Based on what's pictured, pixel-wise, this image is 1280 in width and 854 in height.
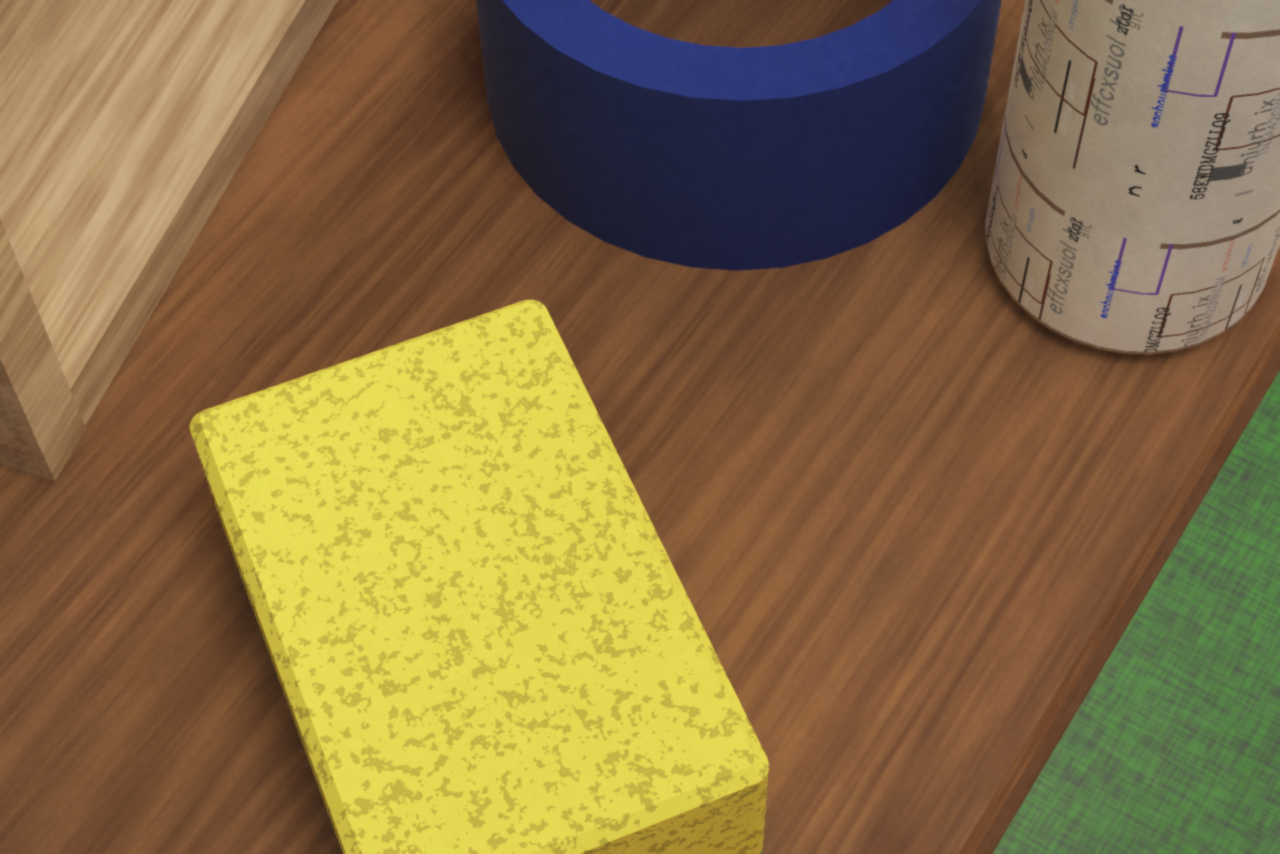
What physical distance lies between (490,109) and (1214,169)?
0.148 meters

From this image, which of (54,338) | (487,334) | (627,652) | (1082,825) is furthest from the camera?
(1082,825)

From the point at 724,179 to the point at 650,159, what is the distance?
1.4 cm

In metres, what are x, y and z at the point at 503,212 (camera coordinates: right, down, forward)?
(-0.026, -0.041, 0.432)

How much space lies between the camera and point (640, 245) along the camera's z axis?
42.3 cm

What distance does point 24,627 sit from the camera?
1.260ft

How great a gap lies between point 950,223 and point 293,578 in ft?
0.506

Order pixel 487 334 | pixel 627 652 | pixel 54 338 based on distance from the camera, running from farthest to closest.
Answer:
pixel 54 338, pixel 487 334, pixel 627 652

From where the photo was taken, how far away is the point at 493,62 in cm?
42.1

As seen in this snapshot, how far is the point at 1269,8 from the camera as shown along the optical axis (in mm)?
332

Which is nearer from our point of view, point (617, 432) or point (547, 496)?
point (547, 496)

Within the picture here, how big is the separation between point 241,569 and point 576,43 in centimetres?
11.1

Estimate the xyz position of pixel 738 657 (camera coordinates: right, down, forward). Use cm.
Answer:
(1.7, 3.9, 37.9)

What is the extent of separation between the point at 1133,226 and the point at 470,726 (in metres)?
0.141

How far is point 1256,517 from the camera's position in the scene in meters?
1.385

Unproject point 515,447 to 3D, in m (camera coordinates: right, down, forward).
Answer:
(-0.020, 0.003, 0.356)

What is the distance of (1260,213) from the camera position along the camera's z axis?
1.241 ft

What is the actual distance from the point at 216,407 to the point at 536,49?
0.288 ft

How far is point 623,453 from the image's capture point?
15.80 inches

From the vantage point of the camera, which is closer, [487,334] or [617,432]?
[487,334]

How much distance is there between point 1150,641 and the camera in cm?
134.0

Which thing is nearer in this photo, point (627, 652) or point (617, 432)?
point (627, 652)

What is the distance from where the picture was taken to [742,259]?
1.379 feet
